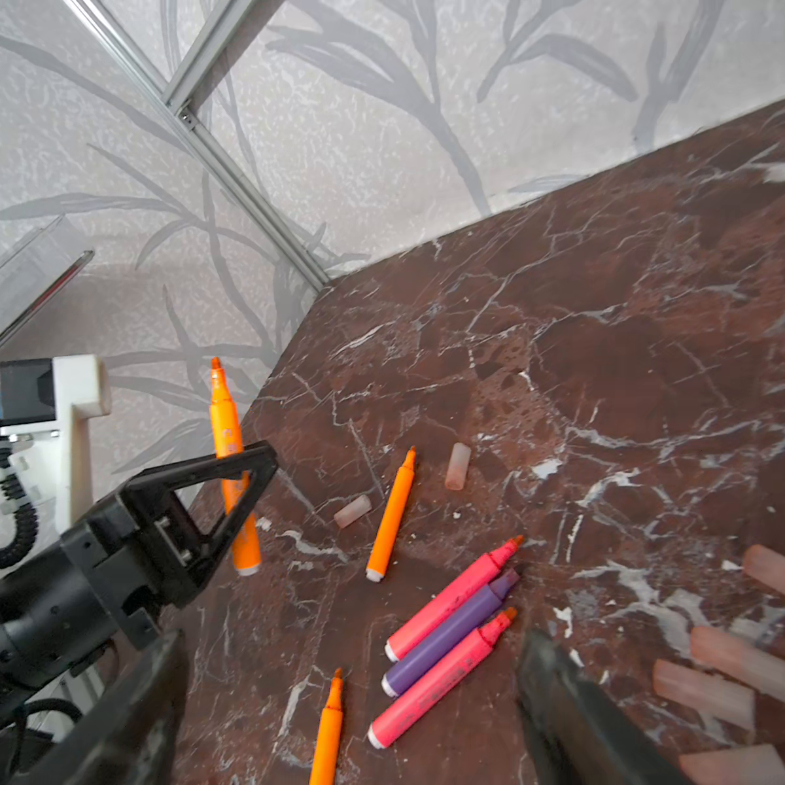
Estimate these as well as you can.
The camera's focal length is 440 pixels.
If I'm looking through this camera, how far away is the purple pen at [483, 603]?
(1) 862 mm (2) 293 mm (3) 503 mm
=> 2
Give the horizontal offset in the image from the fingertips to the orange pen at [387, 532].
(1) left by 39 mm (2) right by 39 mm
=> 2
If I wanted my jaws lined up with the purple pen at [483, 603], how far would I slide sideways?
(1) right by 93 mm (2) left by 93 mm
=> 1
How far does the hand need to go straight ahead to be even with the orange pen at [387, 532]?
(1) 108 mm (2) 50 mm (3) 496 mm (4) 231 mm
=> 4
